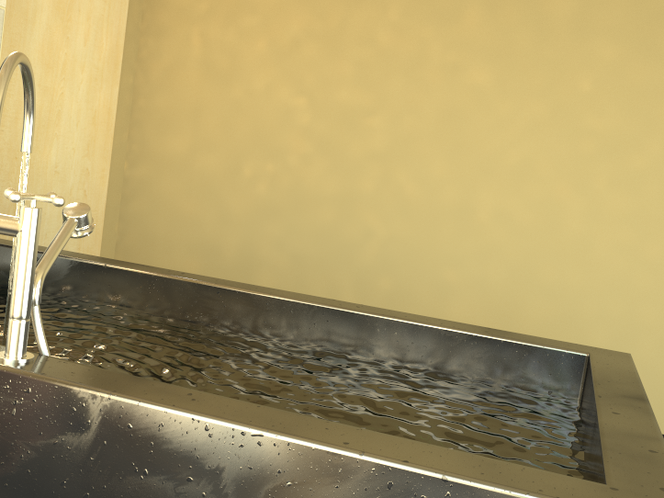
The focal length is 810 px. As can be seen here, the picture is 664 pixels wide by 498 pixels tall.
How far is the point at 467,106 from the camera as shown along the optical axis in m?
4.26

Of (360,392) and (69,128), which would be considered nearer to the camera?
(360,392)

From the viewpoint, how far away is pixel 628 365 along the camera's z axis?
1785 millimetres

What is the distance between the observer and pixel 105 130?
4.55 m

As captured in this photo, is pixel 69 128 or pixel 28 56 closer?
pixel 28 56

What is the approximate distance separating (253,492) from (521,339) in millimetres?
1025

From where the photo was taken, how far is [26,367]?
116 cm

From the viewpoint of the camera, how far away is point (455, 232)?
431 centimetres

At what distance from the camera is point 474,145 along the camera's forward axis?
426 cm

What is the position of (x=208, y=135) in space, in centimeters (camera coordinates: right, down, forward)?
(-72, -66, 467)

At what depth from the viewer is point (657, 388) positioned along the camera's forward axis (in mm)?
4090

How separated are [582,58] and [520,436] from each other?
118 inches

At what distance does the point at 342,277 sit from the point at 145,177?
1337mm

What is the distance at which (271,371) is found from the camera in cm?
177

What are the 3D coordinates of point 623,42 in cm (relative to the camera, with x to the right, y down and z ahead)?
(143, -102, 403)

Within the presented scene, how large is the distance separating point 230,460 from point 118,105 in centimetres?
394

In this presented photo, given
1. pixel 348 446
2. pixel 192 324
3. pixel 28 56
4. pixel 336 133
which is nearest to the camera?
pixel 348 446

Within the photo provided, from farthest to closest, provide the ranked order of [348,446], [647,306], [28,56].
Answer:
[647,306] > [28,56] > [348,446]

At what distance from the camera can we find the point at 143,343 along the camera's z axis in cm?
185

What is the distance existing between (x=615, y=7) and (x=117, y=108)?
274 centimetres

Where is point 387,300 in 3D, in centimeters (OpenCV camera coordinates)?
(30, 28, 444)

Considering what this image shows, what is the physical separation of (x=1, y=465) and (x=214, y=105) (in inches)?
145

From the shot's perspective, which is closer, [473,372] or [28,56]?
[473,372]
